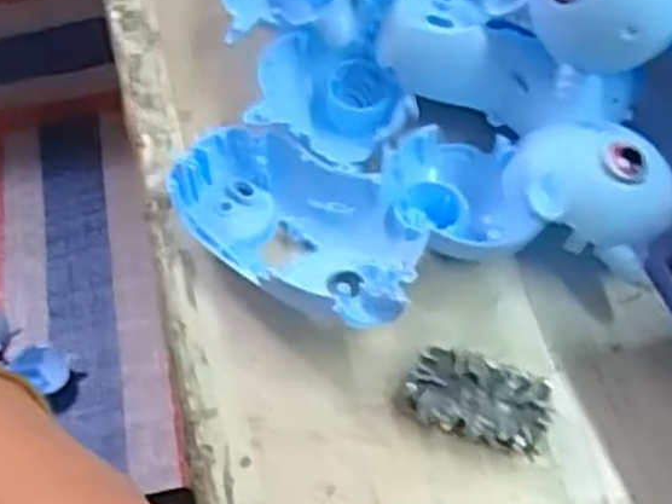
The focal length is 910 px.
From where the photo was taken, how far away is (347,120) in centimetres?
43.2

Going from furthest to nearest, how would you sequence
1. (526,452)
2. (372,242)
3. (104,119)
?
(104,119) → (372,242) → (526,452)

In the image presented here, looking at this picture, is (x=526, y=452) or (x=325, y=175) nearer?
(x=526, y=452)

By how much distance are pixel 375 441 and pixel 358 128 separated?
15.0 cm

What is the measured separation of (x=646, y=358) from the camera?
0.379 metres

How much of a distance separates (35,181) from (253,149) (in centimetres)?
100.7

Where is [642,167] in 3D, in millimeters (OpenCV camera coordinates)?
(123, -34, 375)

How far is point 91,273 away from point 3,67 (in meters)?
0.336

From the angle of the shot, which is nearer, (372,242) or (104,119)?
(372,242)

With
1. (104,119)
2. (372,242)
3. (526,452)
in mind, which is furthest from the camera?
(104,119)

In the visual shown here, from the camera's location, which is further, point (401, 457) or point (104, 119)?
point (104, 119)

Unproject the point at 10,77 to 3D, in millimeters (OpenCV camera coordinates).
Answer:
(-480, -257, 1313)

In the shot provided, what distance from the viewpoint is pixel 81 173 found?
1.331m

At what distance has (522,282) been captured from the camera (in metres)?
0.391

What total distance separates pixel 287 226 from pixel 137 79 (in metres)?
0.129

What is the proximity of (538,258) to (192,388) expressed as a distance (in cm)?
15.3

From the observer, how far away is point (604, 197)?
0.372m

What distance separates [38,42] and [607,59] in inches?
42.13

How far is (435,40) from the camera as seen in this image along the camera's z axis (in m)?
0.413

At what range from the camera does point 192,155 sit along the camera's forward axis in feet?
1.329

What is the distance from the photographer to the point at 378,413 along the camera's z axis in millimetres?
369

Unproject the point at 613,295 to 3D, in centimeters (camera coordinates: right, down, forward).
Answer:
(11.4, 1.8, 38.3)

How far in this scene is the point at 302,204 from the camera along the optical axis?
1.340 ft
